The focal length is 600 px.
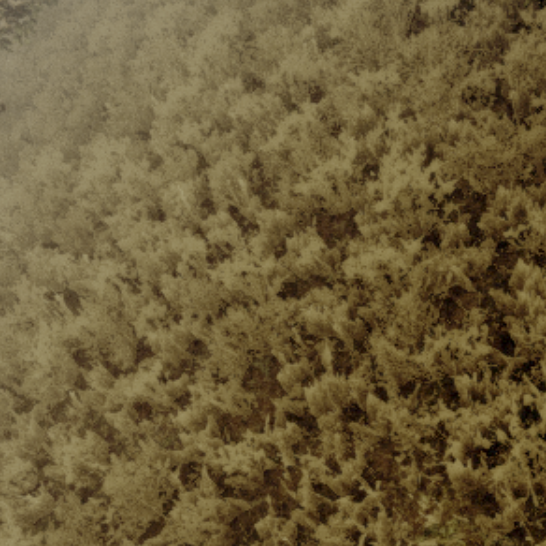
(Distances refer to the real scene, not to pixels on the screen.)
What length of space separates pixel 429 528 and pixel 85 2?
435 inches

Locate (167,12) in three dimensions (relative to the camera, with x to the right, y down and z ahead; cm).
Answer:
(-168, -396, 994)

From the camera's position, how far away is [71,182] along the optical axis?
27.8ft

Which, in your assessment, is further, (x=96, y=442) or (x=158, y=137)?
(x=158, y=137)

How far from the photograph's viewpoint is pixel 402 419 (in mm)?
4107

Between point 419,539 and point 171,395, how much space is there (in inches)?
103

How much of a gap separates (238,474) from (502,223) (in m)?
2.97

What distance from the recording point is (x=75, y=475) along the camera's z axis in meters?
5.11

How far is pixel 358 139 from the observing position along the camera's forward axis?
22.0ft

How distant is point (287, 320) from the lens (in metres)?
5.15

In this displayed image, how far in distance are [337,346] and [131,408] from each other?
2.04 m

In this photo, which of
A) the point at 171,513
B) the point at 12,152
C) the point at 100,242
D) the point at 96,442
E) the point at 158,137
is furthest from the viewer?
the point at 12,152

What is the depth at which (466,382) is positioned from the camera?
13.9 ft

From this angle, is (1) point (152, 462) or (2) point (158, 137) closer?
(1) point (152, 462)

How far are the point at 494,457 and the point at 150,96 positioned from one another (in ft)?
21.8

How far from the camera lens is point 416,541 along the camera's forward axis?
12.9 ft

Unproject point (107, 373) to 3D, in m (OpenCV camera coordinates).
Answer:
(-1.68, 1.03, 5.88)

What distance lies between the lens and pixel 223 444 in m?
4.83

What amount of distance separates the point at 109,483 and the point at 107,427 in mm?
1307

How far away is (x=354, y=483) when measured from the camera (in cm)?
431

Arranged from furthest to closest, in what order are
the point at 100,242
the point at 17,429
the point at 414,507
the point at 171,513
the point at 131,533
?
the point at 100,242 → the point at 17,429 → the point at 131,533 → the point at 171,513 → the point at 414,507

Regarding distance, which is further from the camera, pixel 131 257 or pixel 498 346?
pixel 131 257

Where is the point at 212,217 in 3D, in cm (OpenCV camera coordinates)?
(-67, -54, 653)
